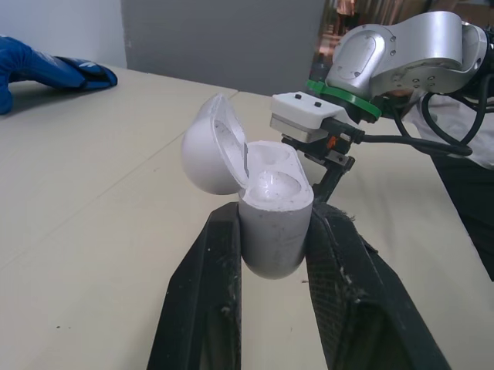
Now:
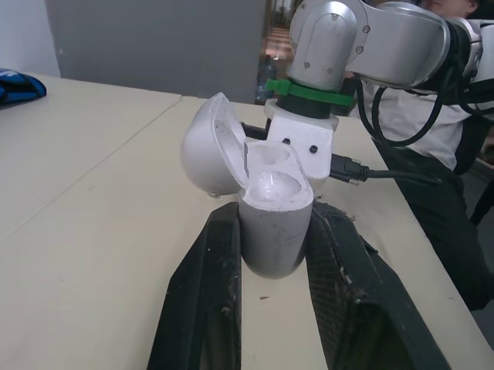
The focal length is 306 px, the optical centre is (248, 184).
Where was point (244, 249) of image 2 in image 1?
on the gripper
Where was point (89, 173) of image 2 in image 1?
[152, 158]
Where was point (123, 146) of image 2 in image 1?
[182, 136]
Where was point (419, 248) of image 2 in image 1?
[464, 260]
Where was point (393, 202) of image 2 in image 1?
[441, 211]
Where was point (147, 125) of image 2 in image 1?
hidden
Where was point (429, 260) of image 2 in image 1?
[473, 273]
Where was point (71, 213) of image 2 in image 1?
[137, 193]
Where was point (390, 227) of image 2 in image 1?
[435, 236]
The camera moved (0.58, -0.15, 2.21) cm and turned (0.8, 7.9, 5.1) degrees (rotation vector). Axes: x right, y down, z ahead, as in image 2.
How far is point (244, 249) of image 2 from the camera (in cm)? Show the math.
Match in image 1: it moves with the camera, so can't triangulate
Depth by eye: about 8.5 cm
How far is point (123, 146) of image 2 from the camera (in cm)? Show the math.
Match in image 1: (182, 136)
Lens distortion: small
With the camera's turn undone = (182, 136) rotated by (-0.8, -7.9, -5.1) degrees = (132, 147)
Parallax in x = 132 - 123 = 9 px, too small to triangulate
Depth by eye: about 43.0 cm
